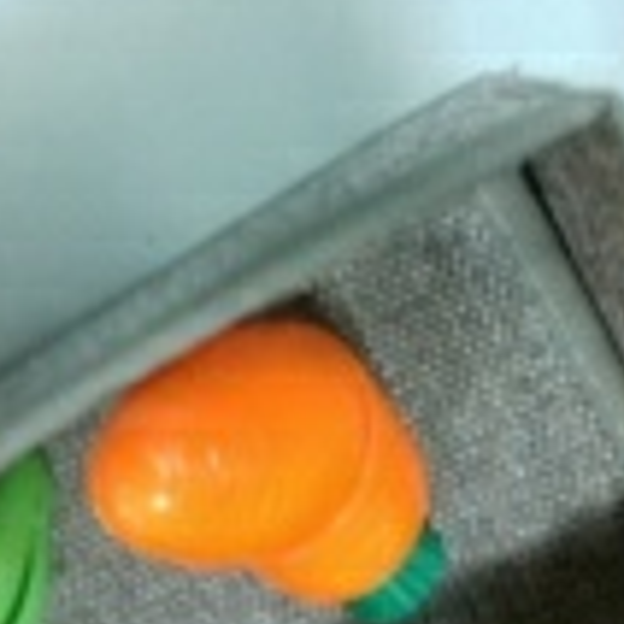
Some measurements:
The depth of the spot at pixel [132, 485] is 10.5cm.
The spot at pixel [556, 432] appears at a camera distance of 15.9cm.
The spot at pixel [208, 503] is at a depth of 10.6cm.
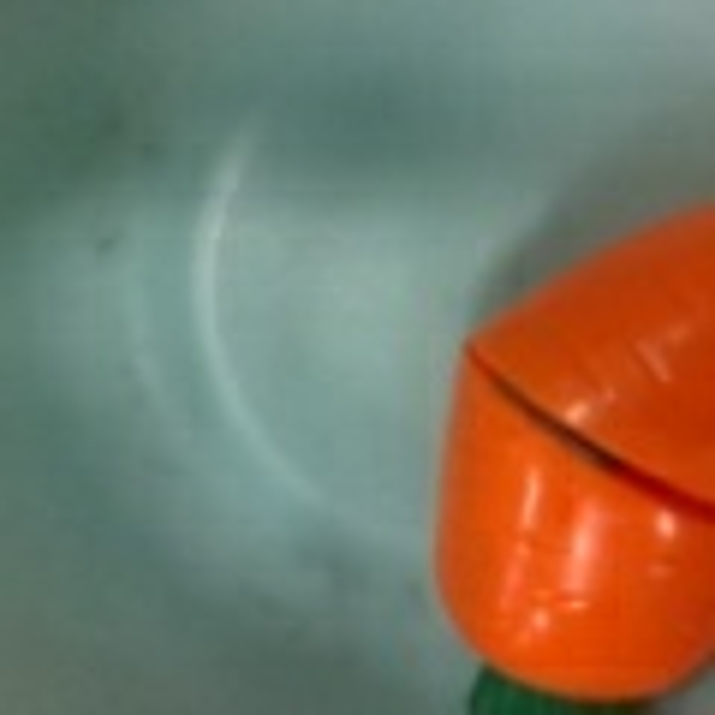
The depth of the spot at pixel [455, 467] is 9.4cm.
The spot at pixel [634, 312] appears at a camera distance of 8.4cm.
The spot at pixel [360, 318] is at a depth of 11.6cm.
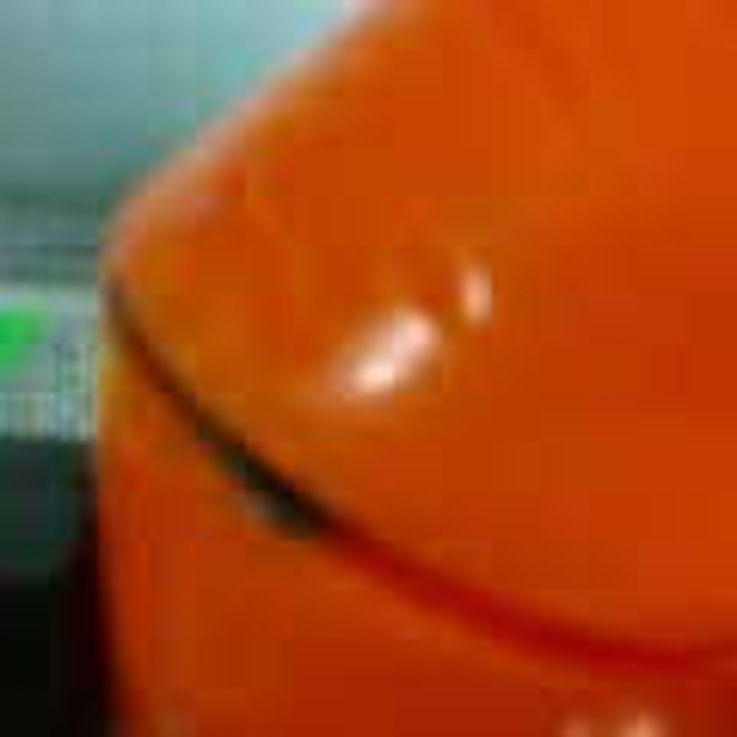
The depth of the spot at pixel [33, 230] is 25.6cm.
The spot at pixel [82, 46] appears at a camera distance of 23.6cm.
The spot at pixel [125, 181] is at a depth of 25.0cm.
